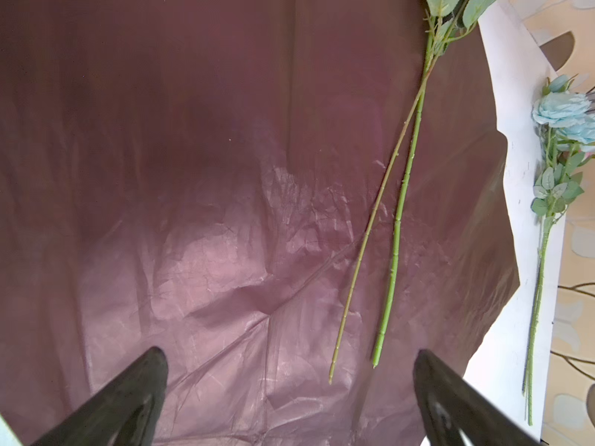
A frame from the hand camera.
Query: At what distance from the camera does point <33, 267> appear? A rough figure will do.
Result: 13 centimeters
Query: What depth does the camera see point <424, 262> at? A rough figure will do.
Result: 30 centimeters
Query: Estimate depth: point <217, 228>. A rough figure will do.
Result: 17 centimeters
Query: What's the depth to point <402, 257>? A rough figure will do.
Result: 28 centimeters
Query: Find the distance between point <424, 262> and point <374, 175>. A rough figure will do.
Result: 13 centimeters
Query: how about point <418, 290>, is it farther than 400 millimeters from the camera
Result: nope
